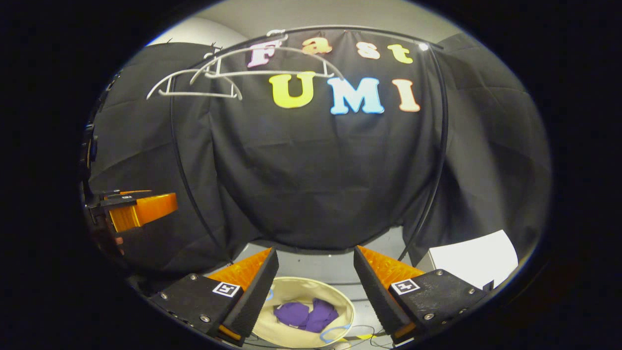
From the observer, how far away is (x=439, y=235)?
705mm

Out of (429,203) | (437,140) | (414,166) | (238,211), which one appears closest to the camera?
(429,203)

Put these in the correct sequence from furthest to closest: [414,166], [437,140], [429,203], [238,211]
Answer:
1. [238,211]
2. [414,166]
3. [437,140]
4. [429,203]

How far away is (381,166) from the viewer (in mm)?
948

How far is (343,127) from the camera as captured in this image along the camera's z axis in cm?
91.0

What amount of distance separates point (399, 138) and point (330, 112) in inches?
19.05

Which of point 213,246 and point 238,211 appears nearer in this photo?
point 213,246

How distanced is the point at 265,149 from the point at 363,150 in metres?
0.624

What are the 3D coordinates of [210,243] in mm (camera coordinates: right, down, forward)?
(-712, 540, 855)

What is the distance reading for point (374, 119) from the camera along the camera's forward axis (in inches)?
34.33

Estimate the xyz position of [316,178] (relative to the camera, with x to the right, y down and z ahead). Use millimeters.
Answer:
(33, 29, 1014)

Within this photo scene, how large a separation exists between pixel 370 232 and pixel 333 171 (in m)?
0.671

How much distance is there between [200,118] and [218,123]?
15.4 cm

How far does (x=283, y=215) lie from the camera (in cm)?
111.1

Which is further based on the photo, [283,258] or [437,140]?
[283,258]

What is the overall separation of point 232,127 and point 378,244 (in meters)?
1.514

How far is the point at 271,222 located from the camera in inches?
44.72

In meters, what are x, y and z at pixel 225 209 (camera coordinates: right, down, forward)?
(-0.662, 0.294, 1.066)

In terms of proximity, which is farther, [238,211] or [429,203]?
[238,211]

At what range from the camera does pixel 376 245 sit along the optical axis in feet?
3.630

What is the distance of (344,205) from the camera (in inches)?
41.54

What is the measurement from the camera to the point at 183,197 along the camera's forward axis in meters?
0.699

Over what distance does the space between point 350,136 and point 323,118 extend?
0.210 m
